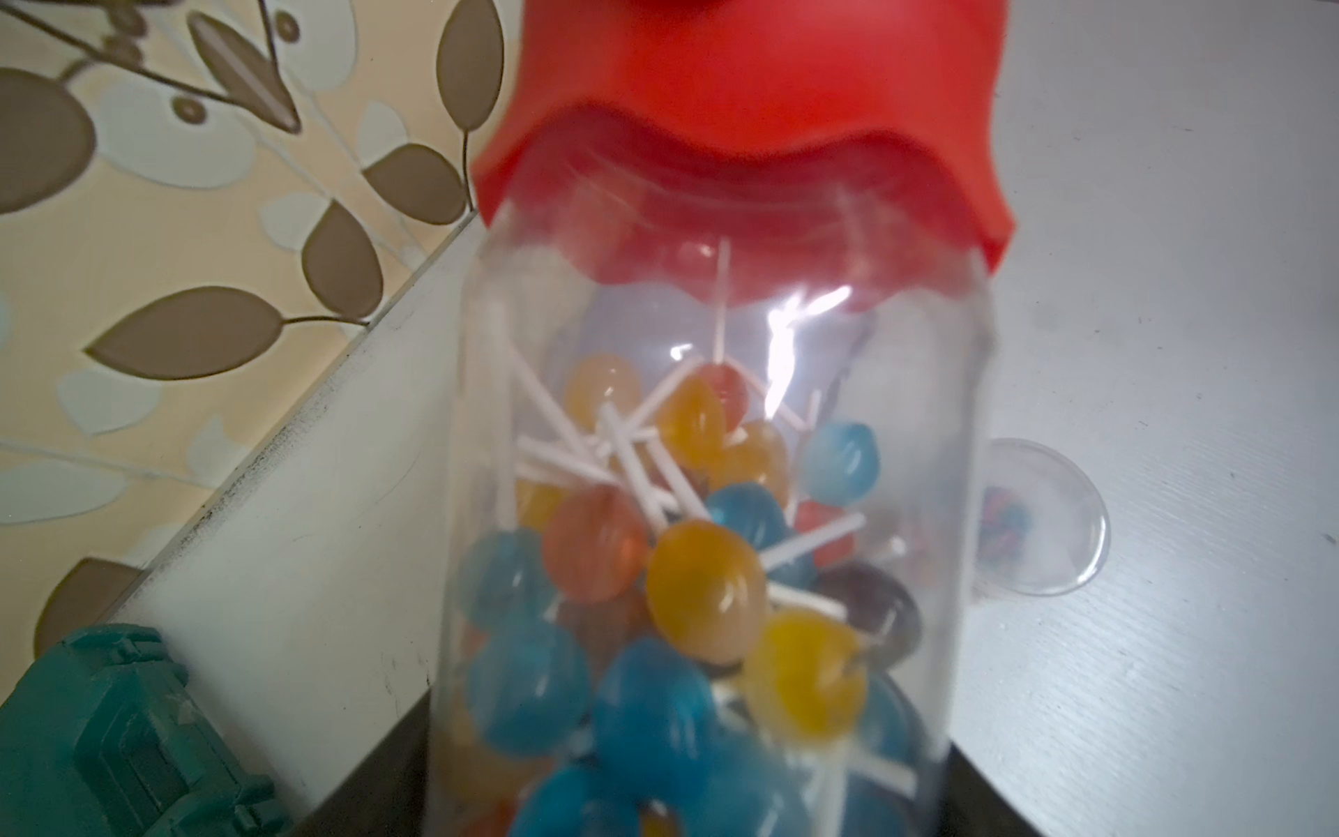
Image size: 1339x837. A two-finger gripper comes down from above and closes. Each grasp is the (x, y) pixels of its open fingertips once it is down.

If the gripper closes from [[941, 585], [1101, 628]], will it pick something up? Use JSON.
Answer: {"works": false, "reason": "slips"}

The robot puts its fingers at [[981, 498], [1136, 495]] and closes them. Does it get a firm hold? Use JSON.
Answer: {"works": true}

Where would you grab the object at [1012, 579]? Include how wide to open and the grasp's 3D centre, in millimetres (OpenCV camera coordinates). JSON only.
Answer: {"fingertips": [[1010, 428], [1083, 618]], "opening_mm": 77, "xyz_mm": [161, 39, 200]}

